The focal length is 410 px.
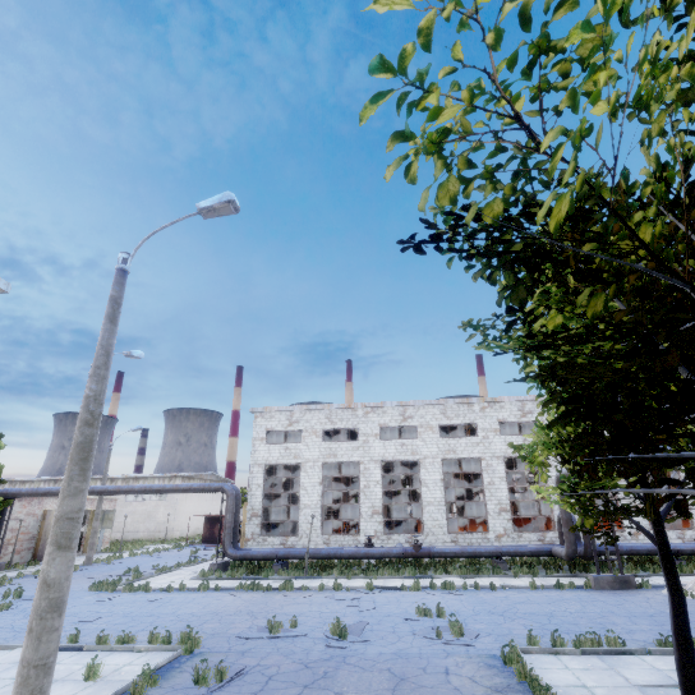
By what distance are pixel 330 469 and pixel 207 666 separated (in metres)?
39.0

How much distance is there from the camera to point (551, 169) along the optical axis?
6.97 feet

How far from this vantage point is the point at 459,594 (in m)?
17.3

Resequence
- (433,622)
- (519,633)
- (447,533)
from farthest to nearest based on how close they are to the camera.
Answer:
(447,533) > (433,622) > (519,633)

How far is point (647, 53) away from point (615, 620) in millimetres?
16779

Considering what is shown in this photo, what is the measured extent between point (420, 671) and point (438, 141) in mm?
11417

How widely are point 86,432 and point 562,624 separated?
582 inches

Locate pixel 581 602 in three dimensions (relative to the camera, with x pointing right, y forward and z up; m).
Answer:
(9.22, 15.44, -9.99)

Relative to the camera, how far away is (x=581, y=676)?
8866mm

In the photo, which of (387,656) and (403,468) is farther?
(403,468)

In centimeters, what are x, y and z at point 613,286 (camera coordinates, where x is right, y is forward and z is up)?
(243, 361, 55)

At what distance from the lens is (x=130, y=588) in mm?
20417

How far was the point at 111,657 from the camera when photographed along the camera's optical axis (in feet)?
37.0

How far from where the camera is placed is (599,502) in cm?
4416

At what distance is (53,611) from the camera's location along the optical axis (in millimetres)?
6661

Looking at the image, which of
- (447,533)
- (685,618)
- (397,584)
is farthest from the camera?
(447,533)

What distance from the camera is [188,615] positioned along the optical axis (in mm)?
15544

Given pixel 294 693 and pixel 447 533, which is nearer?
pixel 294 693

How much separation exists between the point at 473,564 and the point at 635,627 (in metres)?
12.5

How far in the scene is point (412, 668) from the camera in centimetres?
968

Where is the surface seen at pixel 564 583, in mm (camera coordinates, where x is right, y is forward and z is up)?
(10581, 19230, -11481)

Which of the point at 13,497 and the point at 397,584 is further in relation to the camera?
the point at 13,497

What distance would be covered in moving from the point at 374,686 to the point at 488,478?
22512 mm
